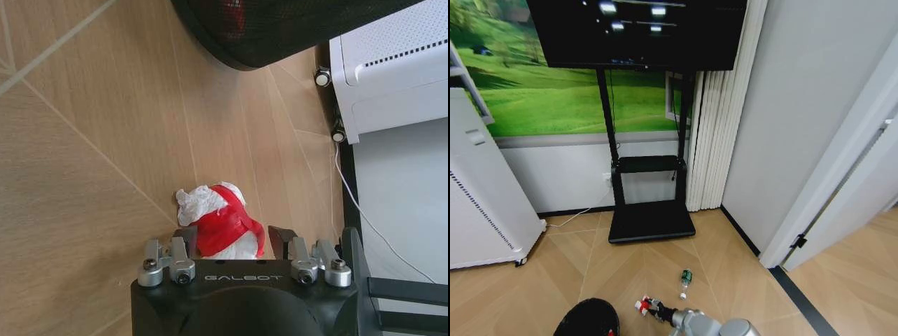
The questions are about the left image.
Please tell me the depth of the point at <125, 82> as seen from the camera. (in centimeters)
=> Roughly 21.4 centimeters from the viewpoint.
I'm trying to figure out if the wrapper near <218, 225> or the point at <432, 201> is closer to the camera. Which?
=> The wrapper near <218, 225> is closer.
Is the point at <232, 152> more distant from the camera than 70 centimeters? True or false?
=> False.
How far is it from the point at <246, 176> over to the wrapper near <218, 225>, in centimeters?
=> 15.6 centimeters
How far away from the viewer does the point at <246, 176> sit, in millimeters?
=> Its depth is about 379 millimeters.
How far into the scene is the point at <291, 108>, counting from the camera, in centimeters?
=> Its depth is about 65.1 centimeters.
